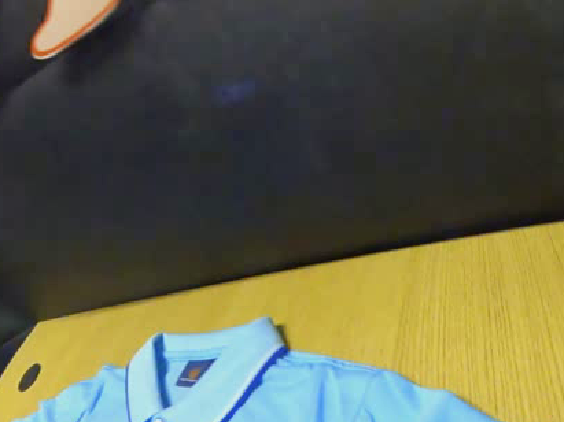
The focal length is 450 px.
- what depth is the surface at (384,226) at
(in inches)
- around 14.8 inches
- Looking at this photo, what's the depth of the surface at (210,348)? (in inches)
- around 14.3 inches
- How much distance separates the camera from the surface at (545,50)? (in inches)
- around 10.5 inches
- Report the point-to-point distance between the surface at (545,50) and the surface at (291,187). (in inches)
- around 9.3 inches
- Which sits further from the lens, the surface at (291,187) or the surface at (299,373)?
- the surface at (291,187)
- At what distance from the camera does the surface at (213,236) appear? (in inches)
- around 17.0 inches
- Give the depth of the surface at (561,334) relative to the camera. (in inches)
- around 8.1 inches
